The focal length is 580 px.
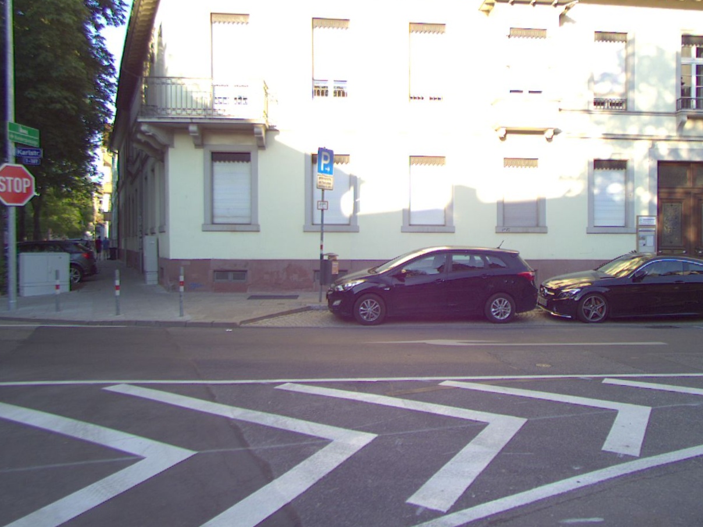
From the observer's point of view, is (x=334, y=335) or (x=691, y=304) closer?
(x=334, y=335)

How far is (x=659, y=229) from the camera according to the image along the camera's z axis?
1609 cm

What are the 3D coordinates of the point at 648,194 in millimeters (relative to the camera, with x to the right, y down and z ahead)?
(8621, -1909, 16115)

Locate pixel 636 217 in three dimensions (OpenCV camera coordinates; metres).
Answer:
(8.24, -1.27, 16.10)

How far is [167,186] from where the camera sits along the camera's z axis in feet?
53.4

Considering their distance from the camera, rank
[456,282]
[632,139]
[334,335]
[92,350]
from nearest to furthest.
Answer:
[92,350], [334,335], [456,282], [632,139]

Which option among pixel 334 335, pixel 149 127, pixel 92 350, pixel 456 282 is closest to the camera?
pixel 92 350

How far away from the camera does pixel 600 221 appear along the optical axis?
641 inches

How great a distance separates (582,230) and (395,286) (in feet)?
24.8

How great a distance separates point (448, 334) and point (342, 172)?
7414 mm

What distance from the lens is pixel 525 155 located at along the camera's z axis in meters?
16.0

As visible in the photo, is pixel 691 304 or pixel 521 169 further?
pixel 521 169

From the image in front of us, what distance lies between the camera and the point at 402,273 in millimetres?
11415

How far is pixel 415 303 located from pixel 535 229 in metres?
6.26

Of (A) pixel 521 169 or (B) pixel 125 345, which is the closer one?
(B) pixel 125 345

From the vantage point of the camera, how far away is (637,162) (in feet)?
52.7

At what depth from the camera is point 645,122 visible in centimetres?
1602

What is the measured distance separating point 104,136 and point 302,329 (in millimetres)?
28459

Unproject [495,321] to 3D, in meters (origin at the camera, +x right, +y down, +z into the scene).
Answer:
(2.93, 1.12, 11.54)

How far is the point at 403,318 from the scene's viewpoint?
12.0 m

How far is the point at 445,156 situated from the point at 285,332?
804 cm

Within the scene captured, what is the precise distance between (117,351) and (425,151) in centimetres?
1012

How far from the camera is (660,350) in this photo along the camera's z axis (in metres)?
8.09
